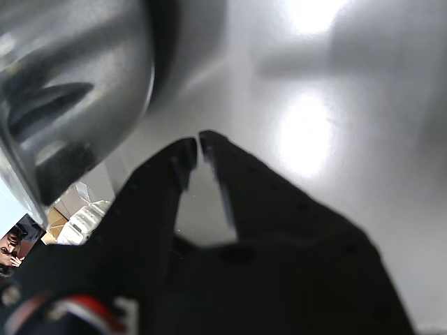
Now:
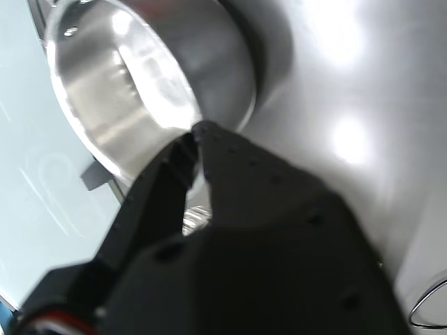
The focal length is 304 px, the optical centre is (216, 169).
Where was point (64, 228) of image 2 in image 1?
out of view
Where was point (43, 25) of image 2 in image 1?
out of view
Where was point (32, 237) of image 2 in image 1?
out of view
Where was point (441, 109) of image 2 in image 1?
out of view
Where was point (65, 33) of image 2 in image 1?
out of view
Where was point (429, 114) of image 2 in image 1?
[442, 178]
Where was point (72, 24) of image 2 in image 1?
out of view
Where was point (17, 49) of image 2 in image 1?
out of view
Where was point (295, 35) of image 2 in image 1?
out of view
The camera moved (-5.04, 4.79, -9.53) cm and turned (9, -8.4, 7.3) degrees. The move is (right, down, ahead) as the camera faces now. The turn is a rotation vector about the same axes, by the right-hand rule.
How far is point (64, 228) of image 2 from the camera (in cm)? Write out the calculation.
Same point in image 1: out of view, so can't triangulate
Depth: about 51.9 cm
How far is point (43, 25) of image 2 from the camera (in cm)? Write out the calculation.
Same point in image 1: out of view, so can't triangulate
Depth: about 41.4 cm
